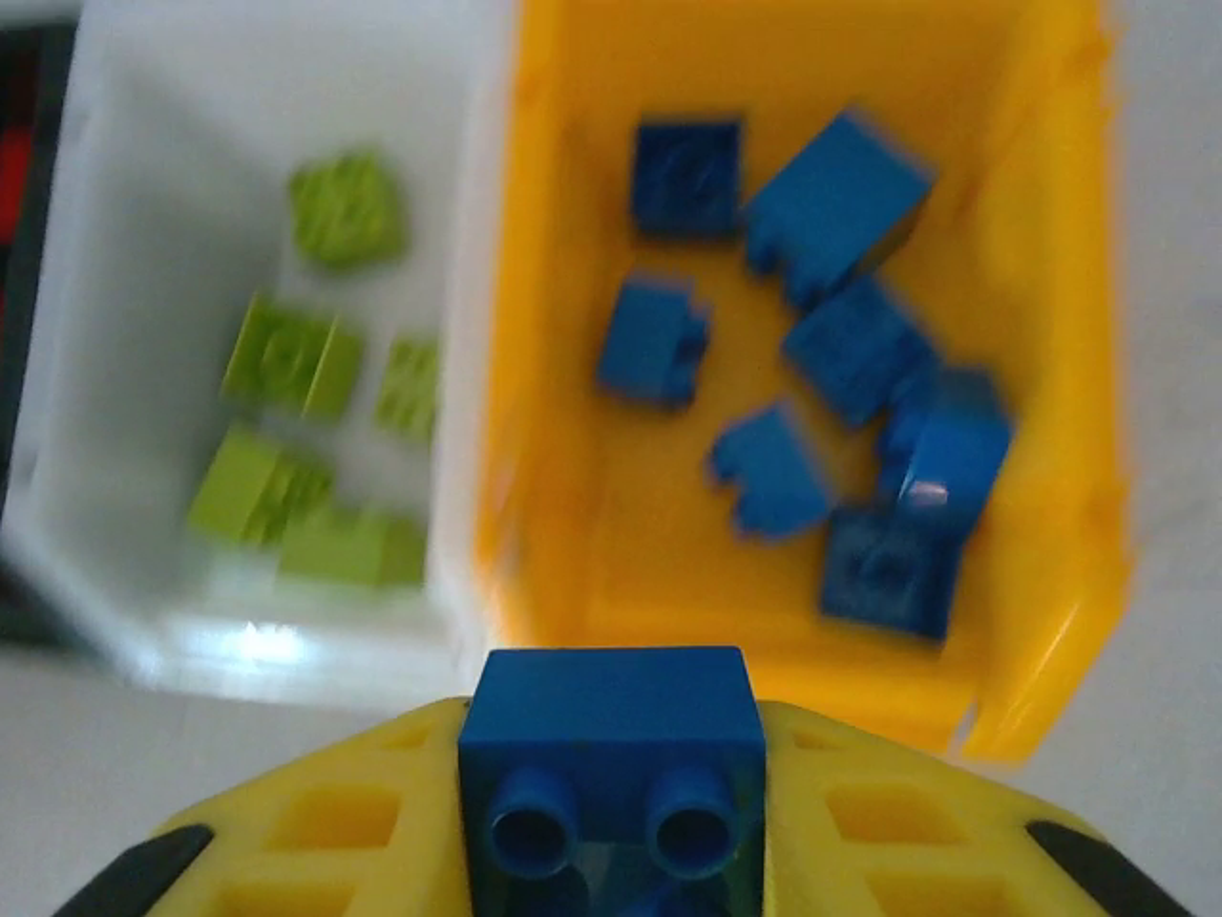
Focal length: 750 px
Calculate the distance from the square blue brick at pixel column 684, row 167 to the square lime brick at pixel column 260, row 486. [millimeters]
153 mm
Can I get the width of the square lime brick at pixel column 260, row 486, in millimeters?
30 mm
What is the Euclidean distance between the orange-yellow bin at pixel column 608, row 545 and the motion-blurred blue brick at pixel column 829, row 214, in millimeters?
110 mm
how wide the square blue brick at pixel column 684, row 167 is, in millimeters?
30 mm
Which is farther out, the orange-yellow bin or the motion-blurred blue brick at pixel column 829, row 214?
the orange-yellow bin
